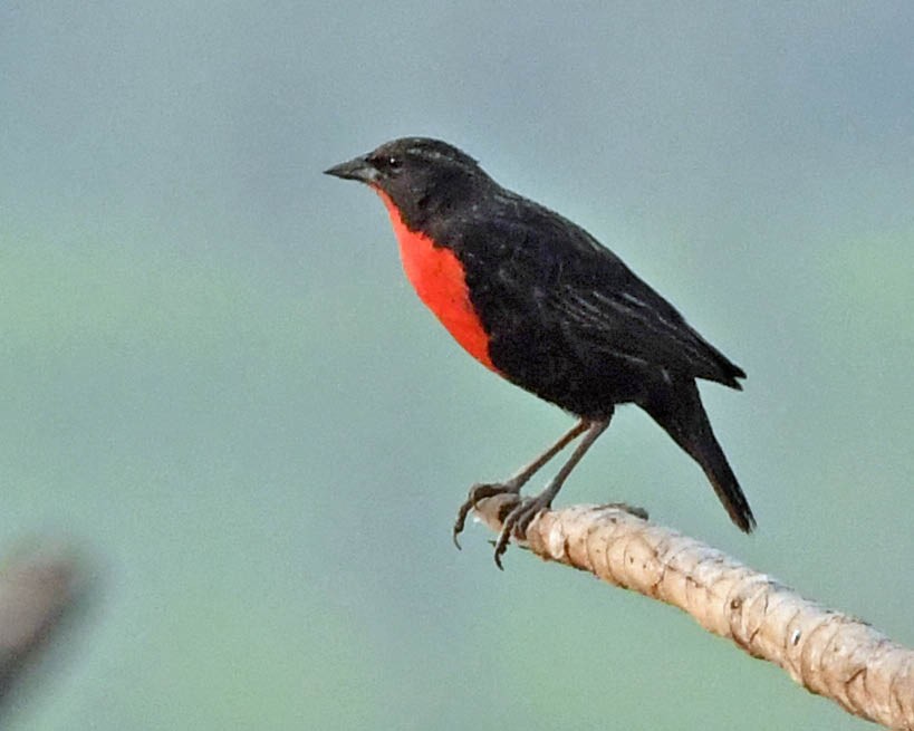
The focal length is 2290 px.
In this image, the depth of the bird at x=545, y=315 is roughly 69.7cm.
